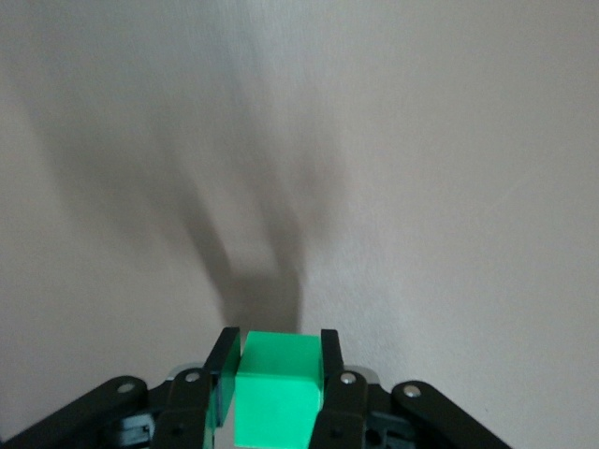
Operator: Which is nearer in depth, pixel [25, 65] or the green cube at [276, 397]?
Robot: the green cube at [276, 397]
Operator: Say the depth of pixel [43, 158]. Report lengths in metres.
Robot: around 0.173 m
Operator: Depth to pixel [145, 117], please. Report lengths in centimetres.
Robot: around 17.1 cm
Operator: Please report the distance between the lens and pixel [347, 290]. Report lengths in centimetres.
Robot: around 19.6 cm
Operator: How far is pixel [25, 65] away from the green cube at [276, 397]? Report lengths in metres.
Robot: around 0.182 m
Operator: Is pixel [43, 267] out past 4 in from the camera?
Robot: yes
